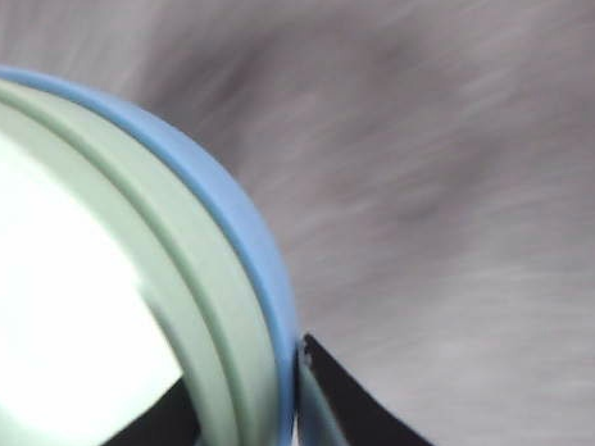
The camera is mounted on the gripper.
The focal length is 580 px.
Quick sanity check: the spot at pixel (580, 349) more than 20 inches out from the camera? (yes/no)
No
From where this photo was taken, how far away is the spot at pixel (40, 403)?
6.3 inches
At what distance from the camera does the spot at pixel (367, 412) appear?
3.8 inches
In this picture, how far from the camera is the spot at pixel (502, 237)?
8.0 inches
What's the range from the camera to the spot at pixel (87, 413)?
6.3 inches
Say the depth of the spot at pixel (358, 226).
8.4 inches
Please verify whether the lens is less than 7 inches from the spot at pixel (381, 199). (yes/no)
No
